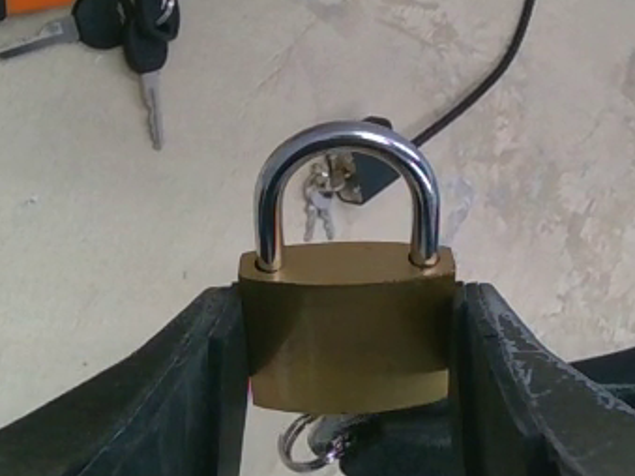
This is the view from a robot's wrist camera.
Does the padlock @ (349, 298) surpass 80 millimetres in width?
no

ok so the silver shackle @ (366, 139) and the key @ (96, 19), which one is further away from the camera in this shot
the key

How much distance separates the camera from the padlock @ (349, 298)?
approximately 134 millimetres

